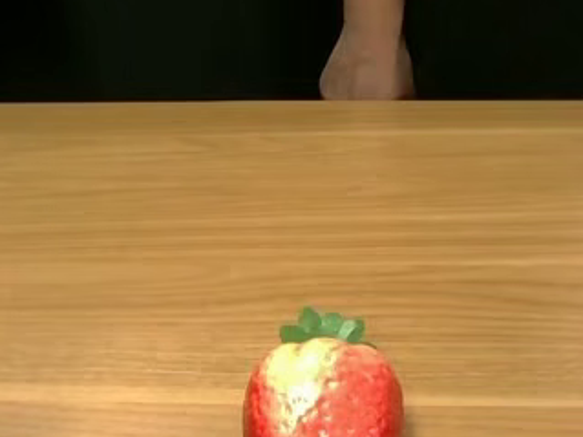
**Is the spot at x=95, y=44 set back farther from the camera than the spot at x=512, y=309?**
Yes.

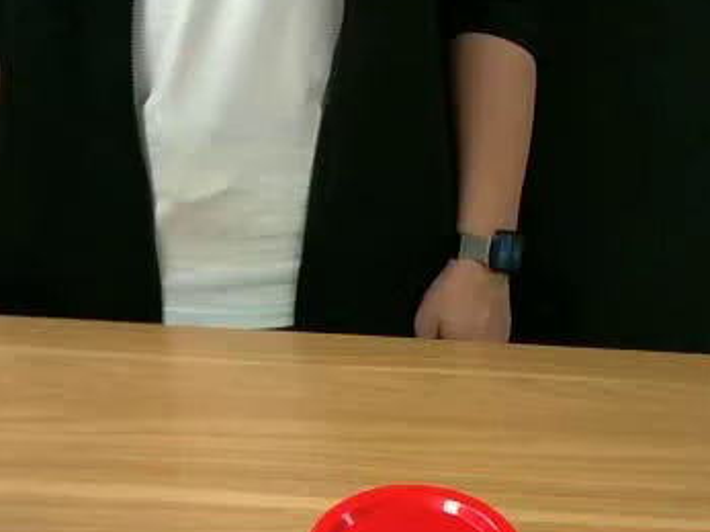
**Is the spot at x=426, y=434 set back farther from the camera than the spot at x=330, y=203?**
No.

